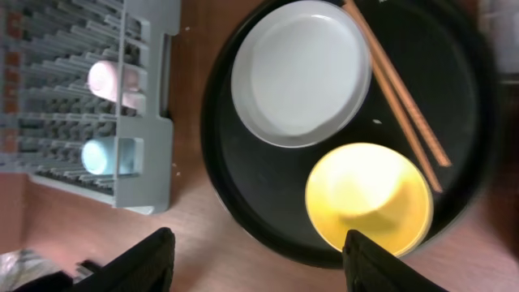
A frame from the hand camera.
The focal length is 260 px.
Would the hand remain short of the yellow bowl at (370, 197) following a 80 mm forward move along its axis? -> yes
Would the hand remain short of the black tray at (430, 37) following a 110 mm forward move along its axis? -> yes
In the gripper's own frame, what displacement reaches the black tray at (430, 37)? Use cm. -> right by 18.6 cm / up by 6.0 cm / forward by 23.5 cm
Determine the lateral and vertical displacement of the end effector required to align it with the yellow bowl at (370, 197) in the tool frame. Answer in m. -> right by 0.131 m / down by 0.112 m
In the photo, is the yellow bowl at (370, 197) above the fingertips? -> yes
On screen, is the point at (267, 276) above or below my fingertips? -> below
